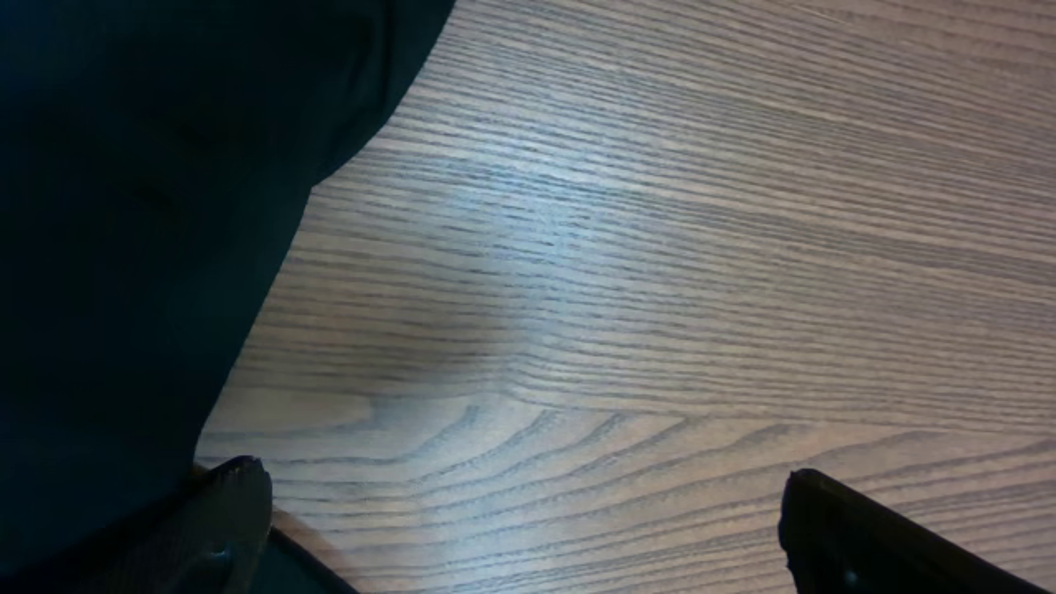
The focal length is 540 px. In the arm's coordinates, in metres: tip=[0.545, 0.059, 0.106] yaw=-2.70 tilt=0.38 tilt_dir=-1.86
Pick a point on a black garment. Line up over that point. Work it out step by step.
Black garment: at (188, 106)
Where the gripper would land: (451, 336)
Error right in the image ≈ -0.077 m
Error up in the image ≈ 0.077 m
Image right, in the arm's axes = (cos(yaw), sin(yaw)) = (cos(-2.70), sin(-2.70)) = (-0.904, -0.427)
Image up, in the arm's axes = (-sin(yaw), cos(yaw)) = (0.427, -0.904)
Move = error right × image right + error up × image up = -0.077 × (-0.904, -0.427) + 0.077 × (0.427, -0.904) = (0.102, -0.037) m
Goal = tip + move = (0.545, 0.059) + (0.102, -0.037) = (0.647, 0.022) m
Distance to move = √(0.102² + (-0.037)²) = 0.109 m
Lined up before moving (within 0.02 m)? 0.109 ≥ 0.02, so no
